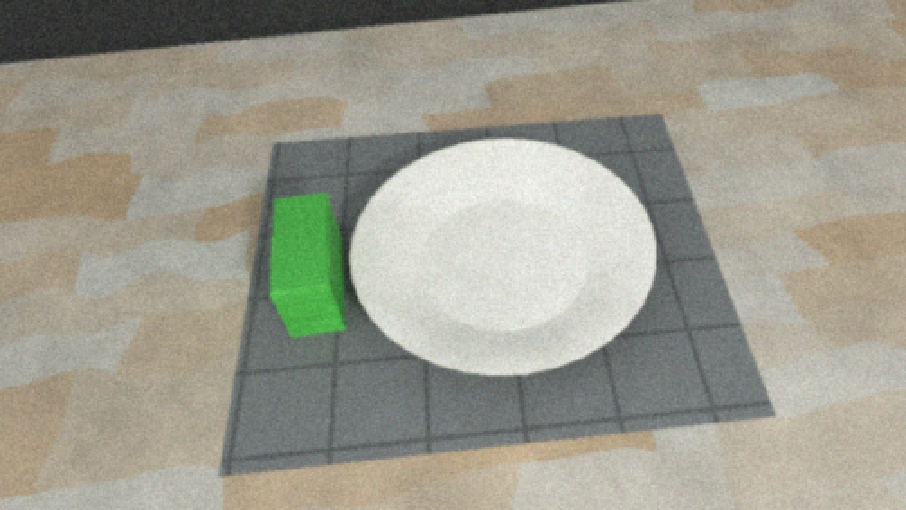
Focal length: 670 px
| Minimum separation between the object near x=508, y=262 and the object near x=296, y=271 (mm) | 9 millimetres |
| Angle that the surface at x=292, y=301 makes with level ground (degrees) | 90 degrees |
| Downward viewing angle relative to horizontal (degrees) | 51 degrees |
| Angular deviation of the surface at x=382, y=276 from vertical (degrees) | 60 degrees |
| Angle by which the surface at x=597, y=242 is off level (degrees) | 23 degrees |
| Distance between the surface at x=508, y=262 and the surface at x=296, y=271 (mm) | 135 millimetres |
